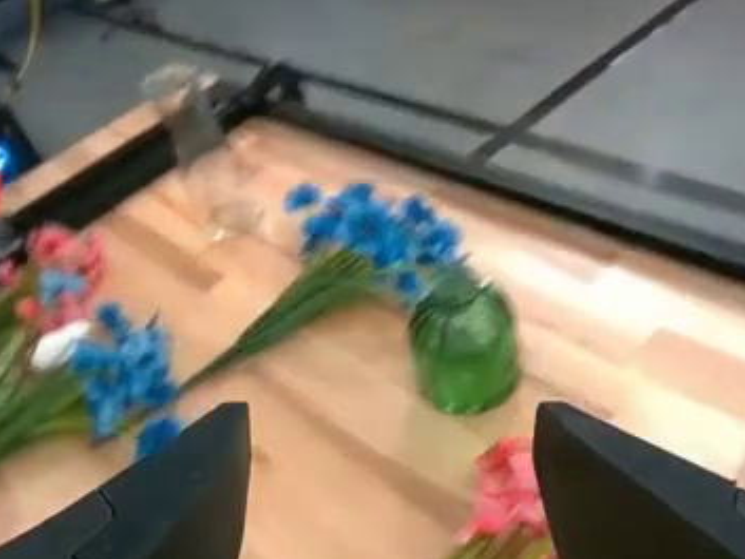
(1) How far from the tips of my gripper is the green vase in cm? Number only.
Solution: 28
